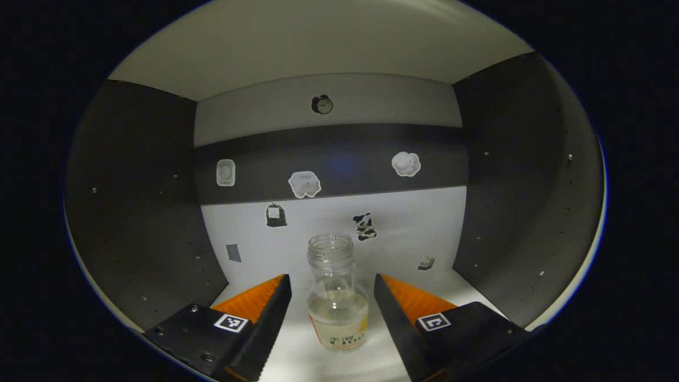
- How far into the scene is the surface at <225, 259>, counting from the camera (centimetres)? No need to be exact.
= 28
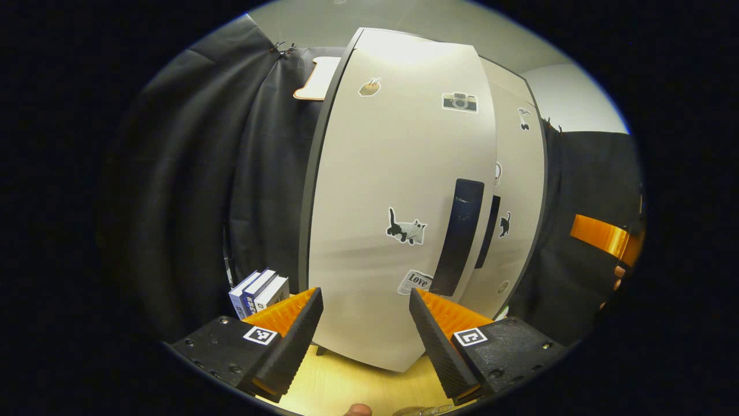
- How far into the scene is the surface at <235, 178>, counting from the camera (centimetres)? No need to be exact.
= 55
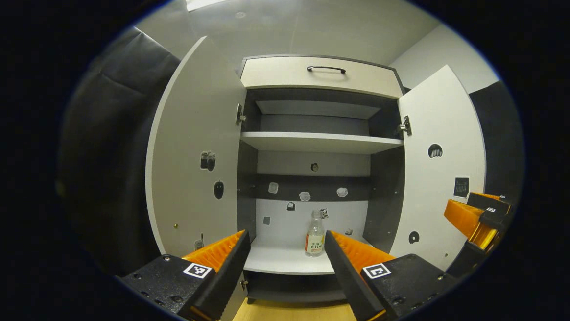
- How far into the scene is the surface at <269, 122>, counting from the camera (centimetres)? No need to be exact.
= 65
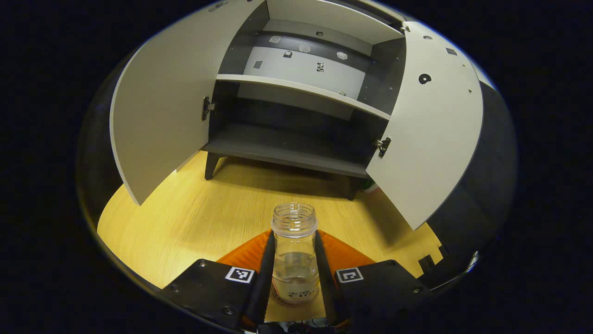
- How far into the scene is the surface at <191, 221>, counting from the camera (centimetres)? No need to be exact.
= 26
